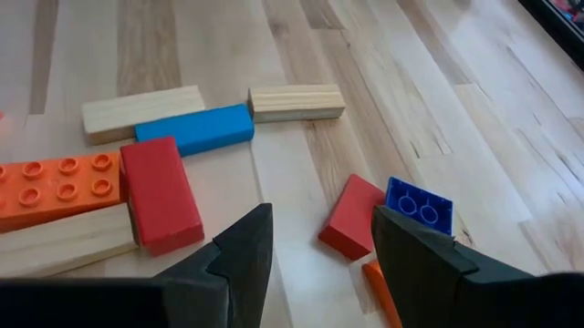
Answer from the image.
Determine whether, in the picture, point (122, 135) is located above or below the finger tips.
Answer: In the picture, point (122, 135) is above the finger tips.
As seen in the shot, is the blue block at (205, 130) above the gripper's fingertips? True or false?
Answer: True.
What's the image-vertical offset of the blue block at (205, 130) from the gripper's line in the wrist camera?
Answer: About 0.8 cm up.
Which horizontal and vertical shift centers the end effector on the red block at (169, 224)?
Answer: 7.6 cm left and 2.6 cm down.
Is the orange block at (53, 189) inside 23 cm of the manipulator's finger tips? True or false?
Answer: True.
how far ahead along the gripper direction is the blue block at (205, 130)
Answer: The blue block at (205, 130) is 10.1 cm ahead.
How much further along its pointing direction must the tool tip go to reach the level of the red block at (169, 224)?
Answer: 3.6 cm ahead.
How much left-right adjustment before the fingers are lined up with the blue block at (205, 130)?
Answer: From here, 7.2 cm left.
